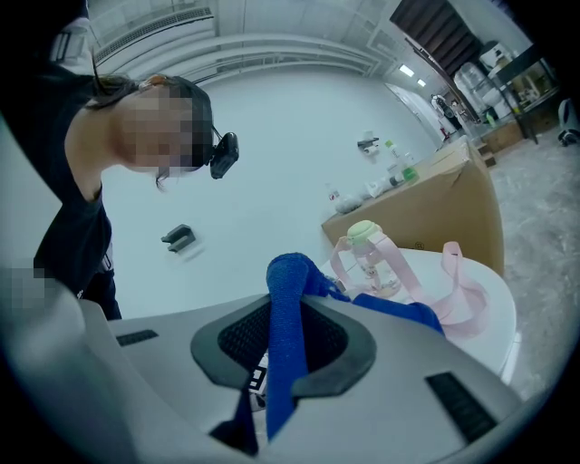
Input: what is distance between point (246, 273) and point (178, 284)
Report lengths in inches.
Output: around 17.9 inches
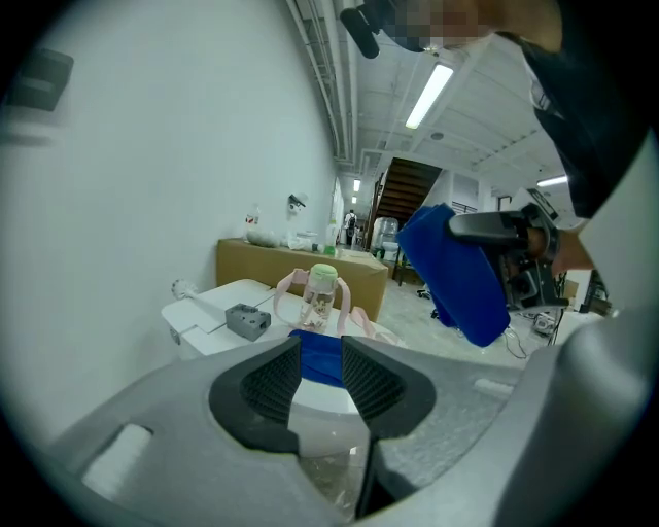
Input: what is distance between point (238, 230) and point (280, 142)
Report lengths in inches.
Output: around 33.2 inches
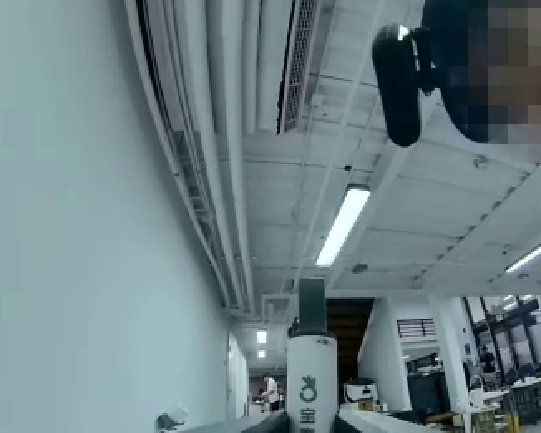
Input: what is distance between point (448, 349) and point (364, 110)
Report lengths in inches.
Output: around 136.6 inches
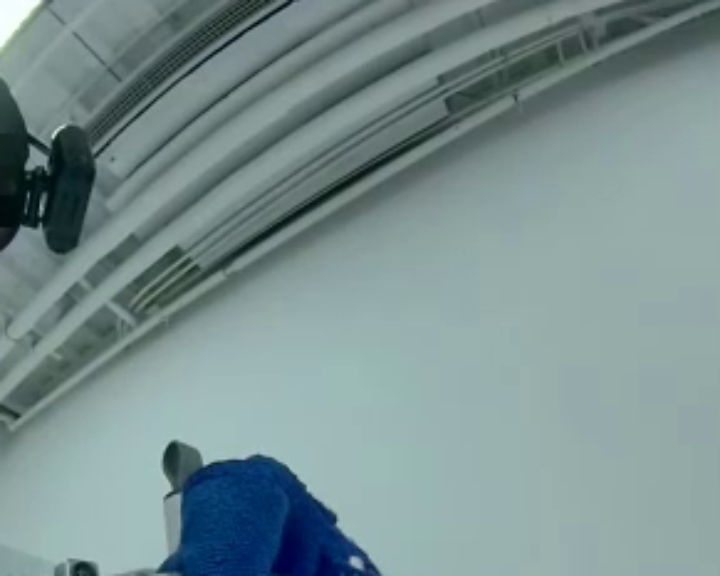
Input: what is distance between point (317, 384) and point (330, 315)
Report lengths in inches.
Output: around 10.5 inches
